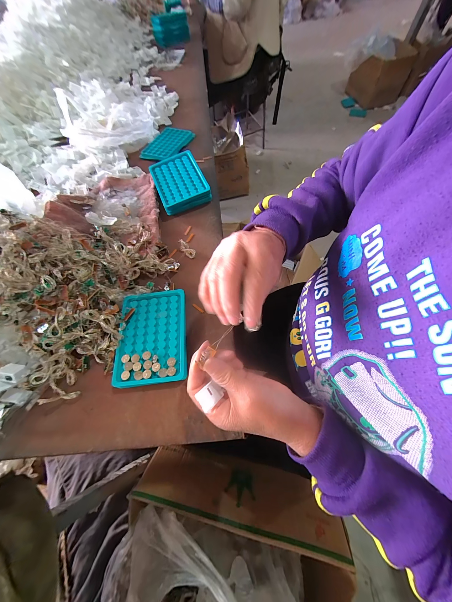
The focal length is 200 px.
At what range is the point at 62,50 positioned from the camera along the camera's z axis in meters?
0.639

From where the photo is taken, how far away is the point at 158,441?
0.245 m

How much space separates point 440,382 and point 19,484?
56.8 centimetres

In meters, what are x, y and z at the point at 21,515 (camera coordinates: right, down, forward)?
(-0.296, 0.312, 0.294)

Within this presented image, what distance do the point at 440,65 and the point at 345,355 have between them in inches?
9.96

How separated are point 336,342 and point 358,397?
0.055 m

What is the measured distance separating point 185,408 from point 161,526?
0.801ft

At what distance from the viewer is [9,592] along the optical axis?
0.809ft

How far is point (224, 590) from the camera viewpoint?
0.791 feet

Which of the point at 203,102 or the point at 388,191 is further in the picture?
the point at 203,102

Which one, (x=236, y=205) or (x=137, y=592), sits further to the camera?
(x=236, y=205)

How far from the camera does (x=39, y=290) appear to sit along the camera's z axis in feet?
0.857

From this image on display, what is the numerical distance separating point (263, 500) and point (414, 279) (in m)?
0.498

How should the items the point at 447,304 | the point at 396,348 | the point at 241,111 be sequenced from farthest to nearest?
the point at 241,111
the point at 396,348
the point at 447,304

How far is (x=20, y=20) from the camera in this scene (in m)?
0.646

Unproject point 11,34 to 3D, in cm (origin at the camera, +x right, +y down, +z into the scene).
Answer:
(-66.3, -82.6, 62.9)

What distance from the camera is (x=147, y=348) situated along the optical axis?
0.925 ft

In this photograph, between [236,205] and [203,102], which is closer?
[203,102]

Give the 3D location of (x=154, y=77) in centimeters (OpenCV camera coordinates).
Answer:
(-24.5, -76.5, 69.3)

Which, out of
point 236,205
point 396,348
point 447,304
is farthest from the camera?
point 236,205

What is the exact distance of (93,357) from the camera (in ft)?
0.973

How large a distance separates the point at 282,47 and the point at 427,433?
1.969 metres

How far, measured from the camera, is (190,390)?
0.663ft
